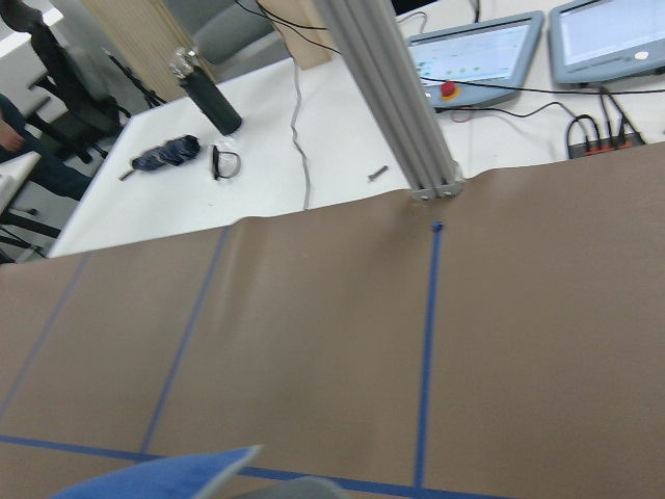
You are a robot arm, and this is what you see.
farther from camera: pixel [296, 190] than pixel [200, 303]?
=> Yep.
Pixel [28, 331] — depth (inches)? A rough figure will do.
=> About 39 inches.
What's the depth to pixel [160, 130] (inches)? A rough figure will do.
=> About 59 inches.
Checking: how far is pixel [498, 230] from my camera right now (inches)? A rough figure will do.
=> About 24 inches.
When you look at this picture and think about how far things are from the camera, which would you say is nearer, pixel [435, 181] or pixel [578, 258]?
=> Pixel [578, 258].
